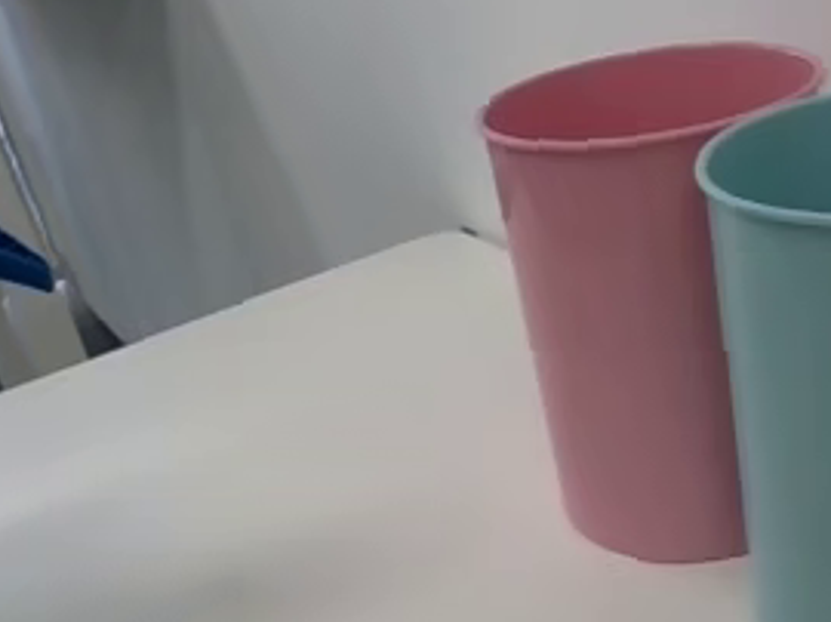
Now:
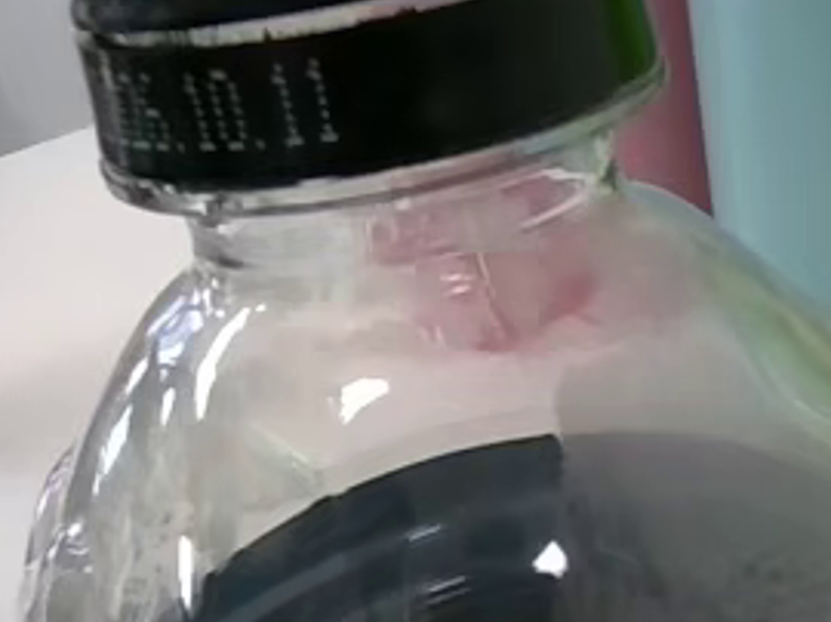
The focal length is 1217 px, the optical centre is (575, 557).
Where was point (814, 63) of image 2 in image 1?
[791, 497]
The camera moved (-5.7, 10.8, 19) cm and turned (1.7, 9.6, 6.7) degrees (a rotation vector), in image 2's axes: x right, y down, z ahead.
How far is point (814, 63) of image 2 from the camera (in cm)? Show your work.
In image 1: (791, 497)
Lens distortion: small
With the camera's turn undone = (791, 497) rotated by (-1.7, -9.6, -6.7) degrees = (579, 521)
Shift in y = 521 - 63 = 458 px
Pixels from centre = 521 - 557 = -36 px
Depth = (focal length · move down - pixels from centre · move ahead) / shift = (1217 · 10.8 - (-36) · 19) / 458 = (13143.6 - (-684)) / 458 = 13827.6 / 458 = 30.2 cm
